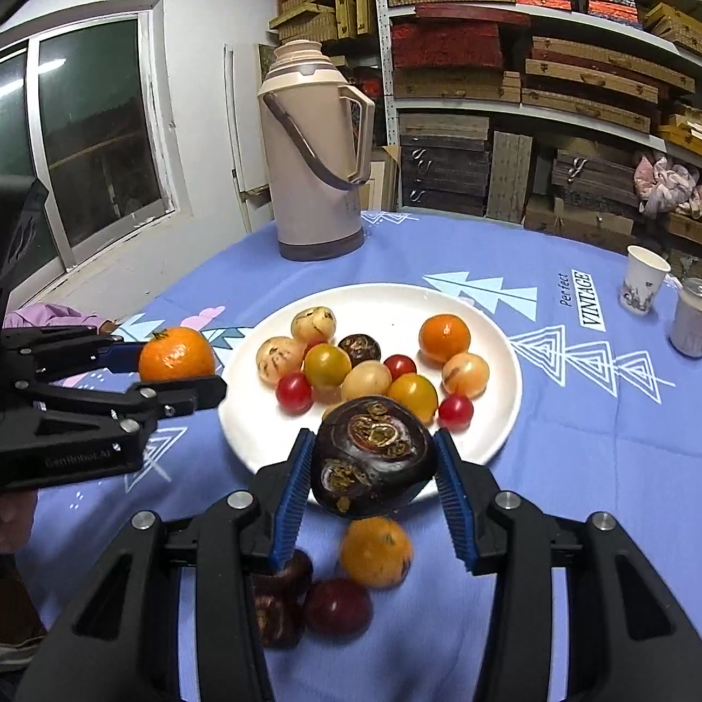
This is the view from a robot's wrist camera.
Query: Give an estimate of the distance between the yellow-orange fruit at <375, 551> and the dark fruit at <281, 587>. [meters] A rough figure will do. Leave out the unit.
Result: 0.06
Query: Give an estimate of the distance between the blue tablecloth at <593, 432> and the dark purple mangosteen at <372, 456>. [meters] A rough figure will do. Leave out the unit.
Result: 0.24
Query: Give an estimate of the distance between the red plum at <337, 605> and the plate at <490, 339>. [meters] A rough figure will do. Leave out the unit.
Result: 0.25
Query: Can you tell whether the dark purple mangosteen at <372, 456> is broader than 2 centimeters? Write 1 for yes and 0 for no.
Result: 1
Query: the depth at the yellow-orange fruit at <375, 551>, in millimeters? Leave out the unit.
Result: 159
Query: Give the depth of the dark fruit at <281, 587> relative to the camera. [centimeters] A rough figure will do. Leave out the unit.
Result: 15
